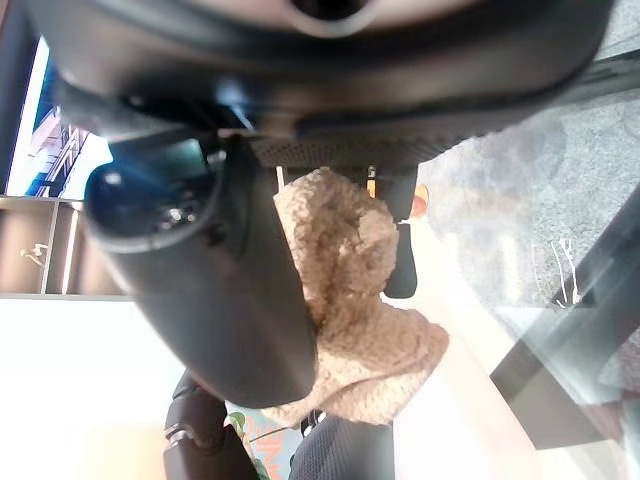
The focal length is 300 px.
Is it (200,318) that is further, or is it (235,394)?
(235,394)

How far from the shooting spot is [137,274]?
53mm

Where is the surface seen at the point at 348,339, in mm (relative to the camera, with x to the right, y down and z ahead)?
(9, 30, 100)

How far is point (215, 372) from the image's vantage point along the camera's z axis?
0.07 meters

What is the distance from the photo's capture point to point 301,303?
83 mm

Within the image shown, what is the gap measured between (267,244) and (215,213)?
0.01 m

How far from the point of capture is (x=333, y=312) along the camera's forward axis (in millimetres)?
98

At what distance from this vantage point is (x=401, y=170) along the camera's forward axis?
109 mm

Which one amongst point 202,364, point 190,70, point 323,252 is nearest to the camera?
point 190,70

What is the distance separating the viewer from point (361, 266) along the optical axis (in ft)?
0.31

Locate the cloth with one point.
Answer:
[345, 289]

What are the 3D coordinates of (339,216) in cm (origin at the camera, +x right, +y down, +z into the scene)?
(0.6, -1.1, 9.8)

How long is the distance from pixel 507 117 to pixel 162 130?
0.06 m

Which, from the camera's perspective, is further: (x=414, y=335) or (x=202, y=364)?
(x=414, y=335)

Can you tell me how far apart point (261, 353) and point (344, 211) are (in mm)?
50

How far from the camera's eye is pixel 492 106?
0.171 feet

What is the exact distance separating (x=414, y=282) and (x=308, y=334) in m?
0.07

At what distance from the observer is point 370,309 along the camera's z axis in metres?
0.10
